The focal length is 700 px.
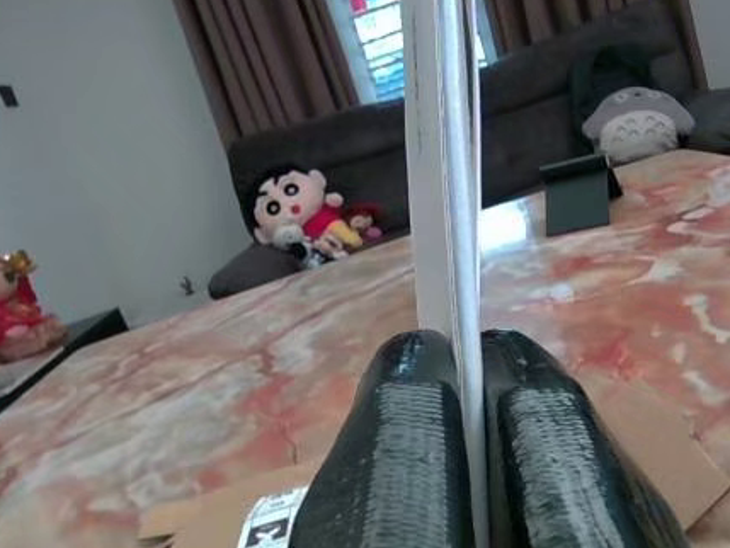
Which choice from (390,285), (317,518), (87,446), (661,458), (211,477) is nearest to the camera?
(317,518)

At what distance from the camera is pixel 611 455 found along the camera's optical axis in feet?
0.207

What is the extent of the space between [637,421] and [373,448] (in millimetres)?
304

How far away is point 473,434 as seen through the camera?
0.072 m

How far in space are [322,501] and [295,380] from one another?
528 mm

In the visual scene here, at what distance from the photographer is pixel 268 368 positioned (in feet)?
2.087

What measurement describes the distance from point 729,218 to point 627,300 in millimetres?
170

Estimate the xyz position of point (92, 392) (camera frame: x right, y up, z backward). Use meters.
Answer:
(-0.296, -0.129, -0.768)

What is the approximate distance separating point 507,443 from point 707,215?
2.040 ft

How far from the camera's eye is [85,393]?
781mm

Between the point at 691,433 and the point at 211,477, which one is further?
the point at 211,477

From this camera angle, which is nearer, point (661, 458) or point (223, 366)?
point (661, 458)

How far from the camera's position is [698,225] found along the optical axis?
59.3 cm

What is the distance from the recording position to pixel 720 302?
0.437 meters

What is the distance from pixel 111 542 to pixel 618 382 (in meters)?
0.317

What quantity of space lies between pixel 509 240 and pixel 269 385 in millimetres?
319

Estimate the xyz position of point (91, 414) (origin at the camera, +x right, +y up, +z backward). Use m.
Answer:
(-0.270, -0.139, -0.694)

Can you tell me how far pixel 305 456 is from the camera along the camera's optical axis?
0.440 metres

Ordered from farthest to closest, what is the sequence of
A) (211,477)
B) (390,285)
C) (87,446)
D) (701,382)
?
1. (390,285)
2. (87,446)
3. (211,477)
4. (701,382)

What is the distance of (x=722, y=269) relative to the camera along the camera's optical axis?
0.488 meters

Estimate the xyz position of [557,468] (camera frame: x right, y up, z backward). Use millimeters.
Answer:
(17, -17, -61)

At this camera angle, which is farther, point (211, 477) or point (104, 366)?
point (104, 366)

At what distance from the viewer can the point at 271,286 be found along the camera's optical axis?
3.141 feet
